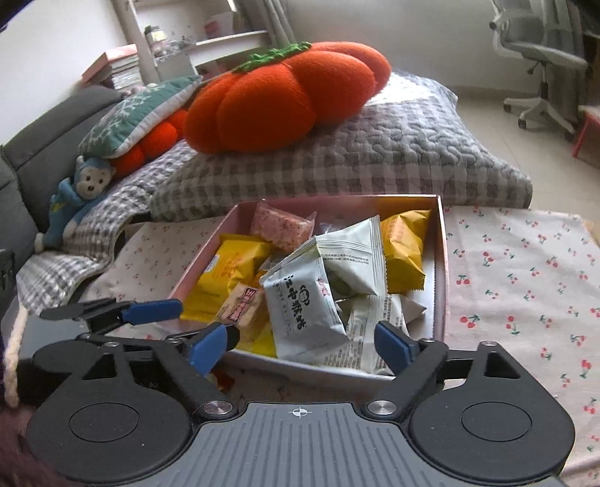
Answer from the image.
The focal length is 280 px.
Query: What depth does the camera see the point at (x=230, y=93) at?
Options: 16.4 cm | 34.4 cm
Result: 34.4 cm
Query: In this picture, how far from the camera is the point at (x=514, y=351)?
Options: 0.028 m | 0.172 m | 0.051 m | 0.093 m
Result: 0.172 m
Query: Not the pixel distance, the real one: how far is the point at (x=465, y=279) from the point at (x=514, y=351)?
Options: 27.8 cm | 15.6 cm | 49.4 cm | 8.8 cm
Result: 8.8 cm
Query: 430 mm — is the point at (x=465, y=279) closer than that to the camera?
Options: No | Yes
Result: Yes
